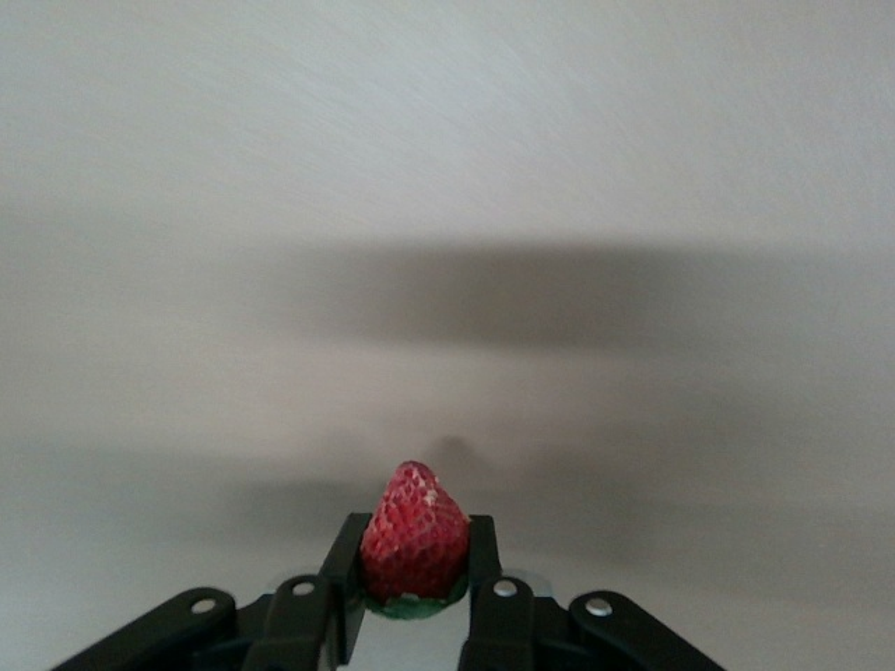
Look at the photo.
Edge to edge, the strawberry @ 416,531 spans 28 mm.
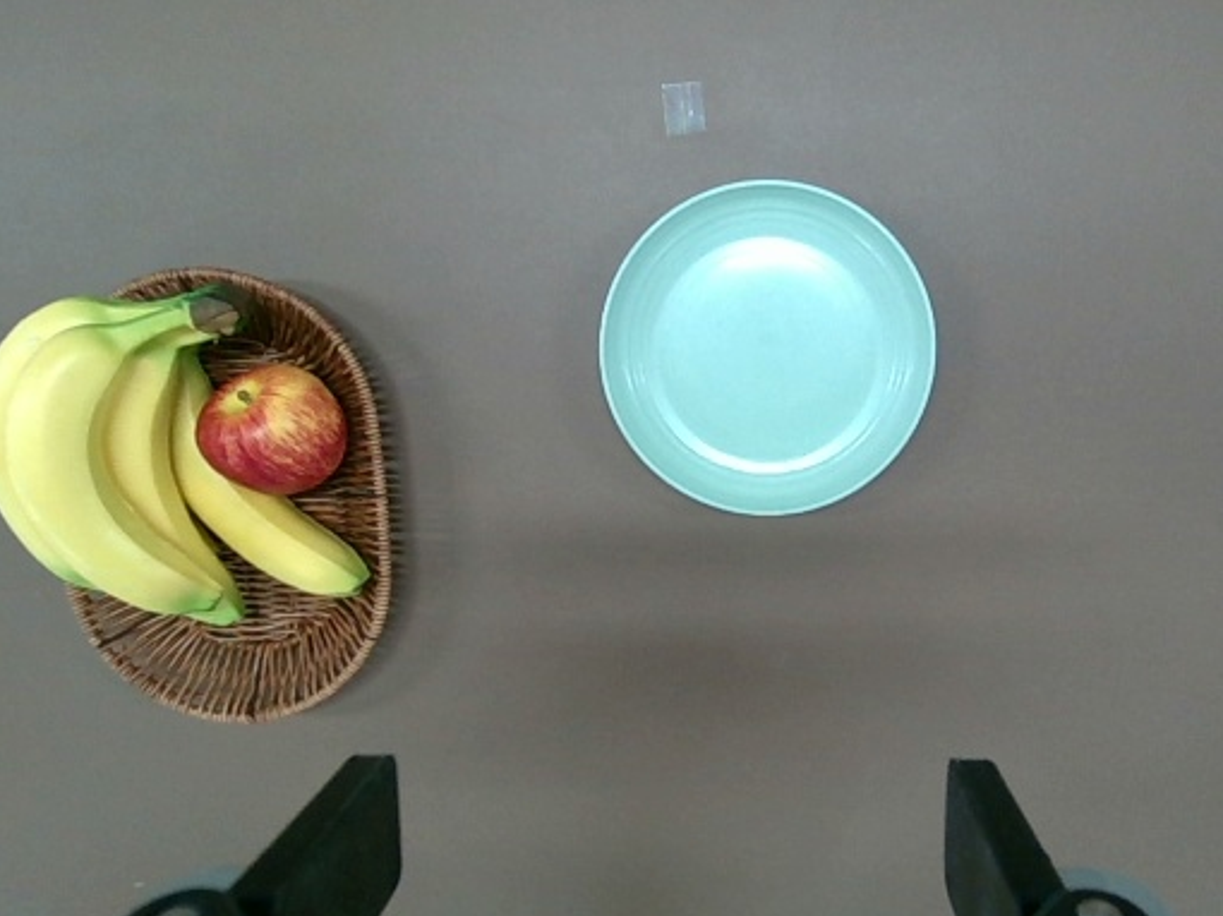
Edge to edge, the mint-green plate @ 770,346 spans 199 mm.
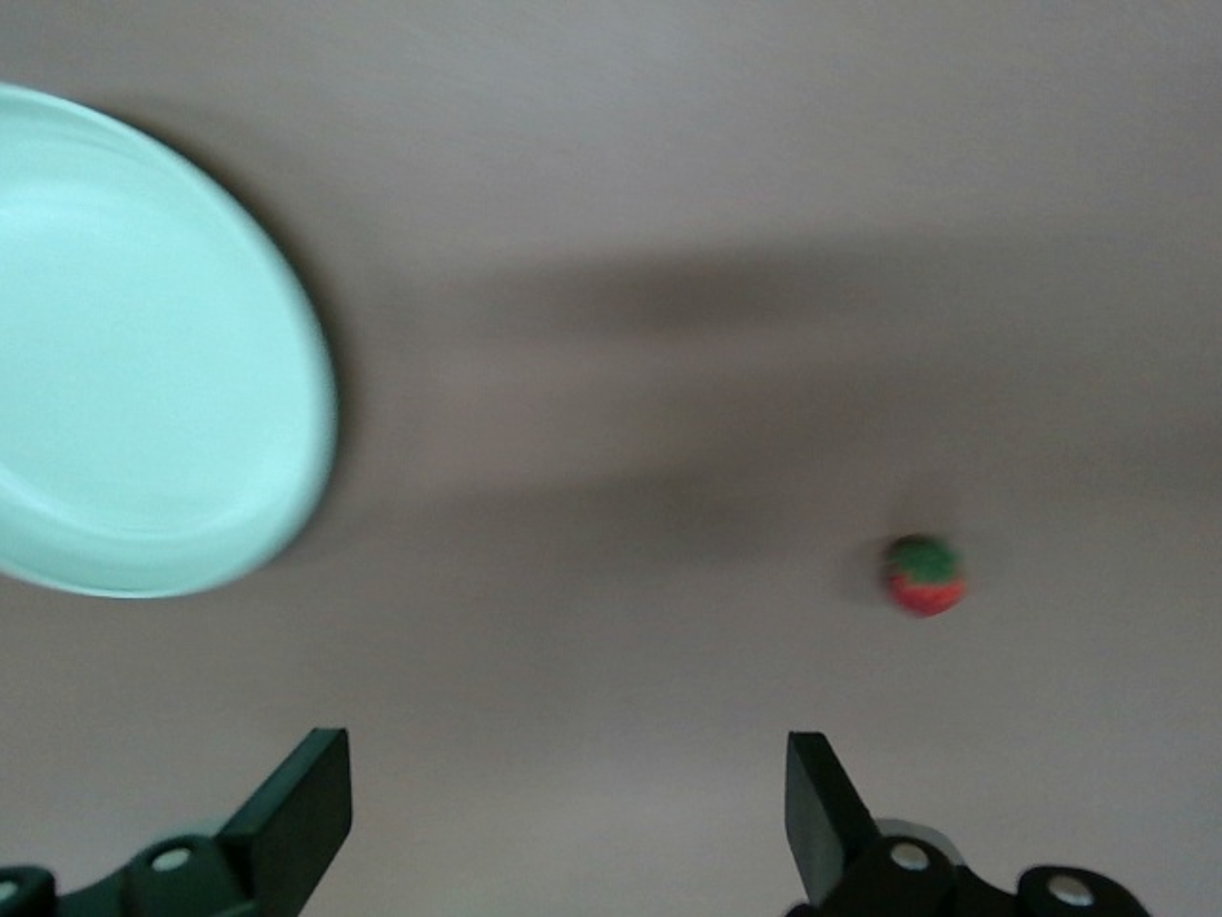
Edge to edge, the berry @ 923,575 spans 32 mm.
